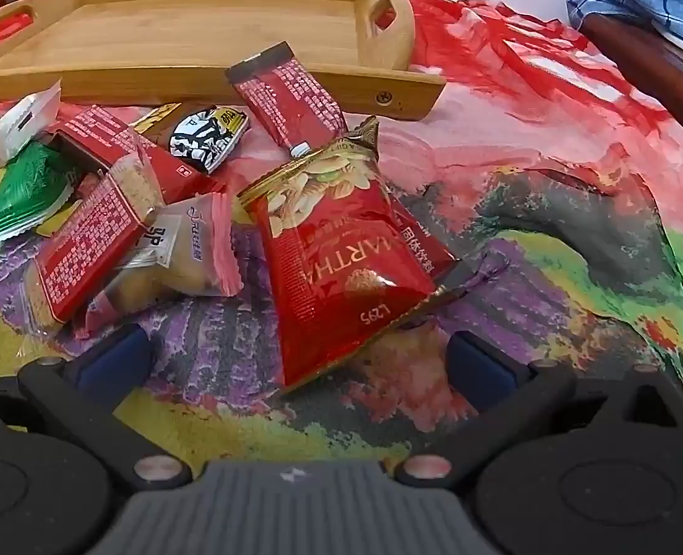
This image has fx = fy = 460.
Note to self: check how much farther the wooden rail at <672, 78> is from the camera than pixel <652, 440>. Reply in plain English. The wooden rail at <672, 78> is farther from the camera than pixel <652, 440> by 330 millimetres.
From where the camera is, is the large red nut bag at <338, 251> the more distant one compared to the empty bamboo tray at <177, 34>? no
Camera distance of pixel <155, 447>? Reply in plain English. The distance between the lens and pixel <155, 447> is 63 millimetres.
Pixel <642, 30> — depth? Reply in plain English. Looking through the camera, pixel <642, 30> is about 507 millimetres away.
